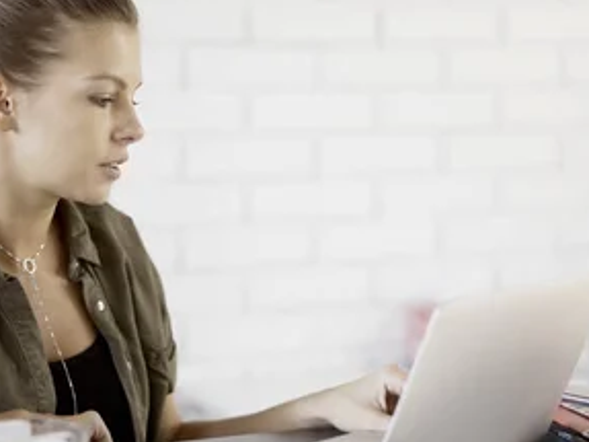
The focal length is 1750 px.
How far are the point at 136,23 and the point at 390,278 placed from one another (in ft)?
4.23

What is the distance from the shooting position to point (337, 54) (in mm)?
3495

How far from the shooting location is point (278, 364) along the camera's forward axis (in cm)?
349

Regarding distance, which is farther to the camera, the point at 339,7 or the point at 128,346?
the point at 339,7

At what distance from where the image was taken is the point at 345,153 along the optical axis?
3525mm

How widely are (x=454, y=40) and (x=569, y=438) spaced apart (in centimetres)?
164

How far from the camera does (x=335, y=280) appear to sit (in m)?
3.54

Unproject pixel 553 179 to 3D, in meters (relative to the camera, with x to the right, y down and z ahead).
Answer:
(0.56, -0.09, 3.77)

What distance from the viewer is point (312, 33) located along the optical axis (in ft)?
11.4

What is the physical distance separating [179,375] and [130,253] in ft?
2.55

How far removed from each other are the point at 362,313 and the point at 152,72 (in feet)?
2.20

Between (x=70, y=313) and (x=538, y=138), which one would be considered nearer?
(x=70, y=313)

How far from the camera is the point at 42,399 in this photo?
238cm

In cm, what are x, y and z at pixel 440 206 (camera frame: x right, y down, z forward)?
(30, -3, 364)

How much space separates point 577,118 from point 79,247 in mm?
1570

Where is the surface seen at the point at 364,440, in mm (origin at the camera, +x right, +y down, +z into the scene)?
(88, 276, 2200)

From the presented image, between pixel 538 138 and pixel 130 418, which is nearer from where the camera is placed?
pixel 130 418

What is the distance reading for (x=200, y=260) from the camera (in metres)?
3.40

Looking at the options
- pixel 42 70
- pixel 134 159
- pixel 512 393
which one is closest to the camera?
pixel 512 393

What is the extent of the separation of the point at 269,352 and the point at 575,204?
0.79 meters

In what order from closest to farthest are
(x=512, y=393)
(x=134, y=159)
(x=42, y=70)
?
(x=512, y=393), (x=42, y=70), (x=134, y=159)

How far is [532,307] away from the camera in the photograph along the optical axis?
1914 mm

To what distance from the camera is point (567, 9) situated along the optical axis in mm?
3748
